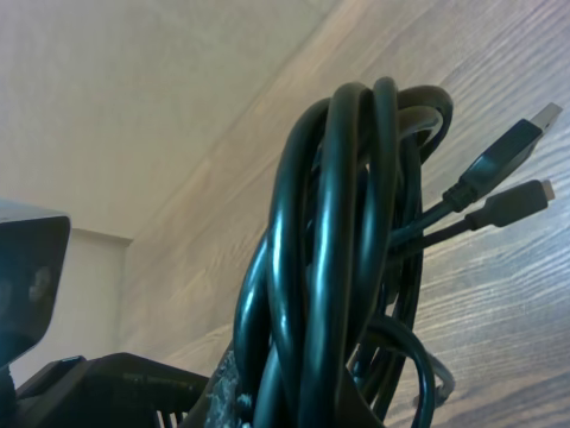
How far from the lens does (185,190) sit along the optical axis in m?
0.88

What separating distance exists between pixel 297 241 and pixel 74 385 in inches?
3.98

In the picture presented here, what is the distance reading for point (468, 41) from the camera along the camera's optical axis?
37.9 cm

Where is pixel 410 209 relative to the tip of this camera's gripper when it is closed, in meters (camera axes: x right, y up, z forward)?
(0.039, 0.036, 0.032)

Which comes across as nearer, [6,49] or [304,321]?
[304,321]

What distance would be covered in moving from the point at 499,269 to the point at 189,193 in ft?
2.23

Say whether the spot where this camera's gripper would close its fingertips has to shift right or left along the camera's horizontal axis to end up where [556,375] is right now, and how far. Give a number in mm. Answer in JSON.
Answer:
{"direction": "right", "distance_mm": 188}

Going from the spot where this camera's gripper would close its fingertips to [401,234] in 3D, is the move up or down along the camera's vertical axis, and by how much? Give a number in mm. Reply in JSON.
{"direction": "up", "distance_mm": 27}

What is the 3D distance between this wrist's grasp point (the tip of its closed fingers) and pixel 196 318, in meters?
0.64

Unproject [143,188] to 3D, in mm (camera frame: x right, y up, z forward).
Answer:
(-332, 60, 914)

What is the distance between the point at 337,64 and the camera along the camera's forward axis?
0.54 metres

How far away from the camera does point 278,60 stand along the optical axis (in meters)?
0.65

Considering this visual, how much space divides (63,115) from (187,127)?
8.60 inches

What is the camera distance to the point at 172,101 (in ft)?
2.32

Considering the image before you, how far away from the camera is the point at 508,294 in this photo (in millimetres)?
299

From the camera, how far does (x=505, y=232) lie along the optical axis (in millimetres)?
312

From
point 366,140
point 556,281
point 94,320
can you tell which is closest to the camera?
point 366,140

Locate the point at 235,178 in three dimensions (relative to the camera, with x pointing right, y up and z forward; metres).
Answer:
(-0.089, 0.064, 0.701)

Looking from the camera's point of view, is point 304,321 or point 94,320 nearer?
point 304,321

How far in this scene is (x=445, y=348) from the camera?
329mm

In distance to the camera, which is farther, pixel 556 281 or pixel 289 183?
pixel 556 281

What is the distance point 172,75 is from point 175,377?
61.6cm

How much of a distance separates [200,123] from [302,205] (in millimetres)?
716

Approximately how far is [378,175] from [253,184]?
0.57m

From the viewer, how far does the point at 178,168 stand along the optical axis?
86.3 cm

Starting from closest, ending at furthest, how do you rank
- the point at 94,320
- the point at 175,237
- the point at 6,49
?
the point at 6,49, the point at 175,237, the point at 94,320

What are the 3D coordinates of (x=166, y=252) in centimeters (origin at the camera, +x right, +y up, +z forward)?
(-26.7, -8.7, 88.1)
